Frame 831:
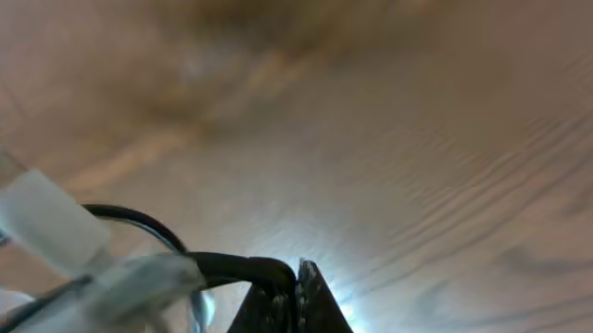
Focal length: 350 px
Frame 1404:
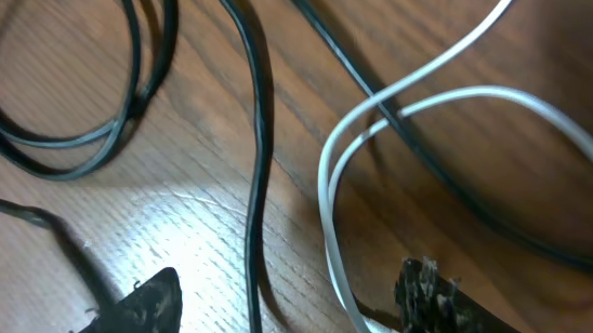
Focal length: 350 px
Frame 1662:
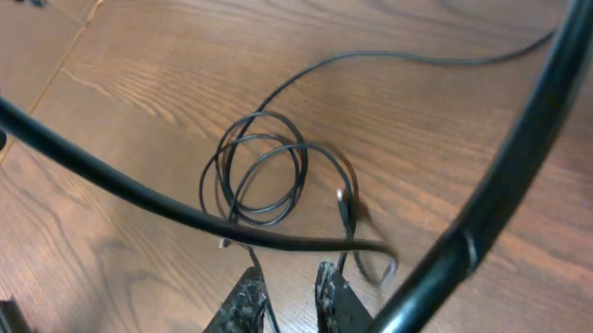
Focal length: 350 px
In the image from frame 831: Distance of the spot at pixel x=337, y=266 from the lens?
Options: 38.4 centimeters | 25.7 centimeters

25.7 centimeters

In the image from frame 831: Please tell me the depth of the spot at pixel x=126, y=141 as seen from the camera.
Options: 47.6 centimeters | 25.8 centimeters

25.8 centimeters

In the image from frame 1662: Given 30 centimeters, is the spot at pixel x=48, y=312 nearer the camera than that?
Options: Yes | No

No

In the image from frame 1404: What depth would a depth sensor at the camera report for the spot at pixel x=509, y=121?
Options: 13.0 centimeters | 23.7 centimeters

13.0 centimeters

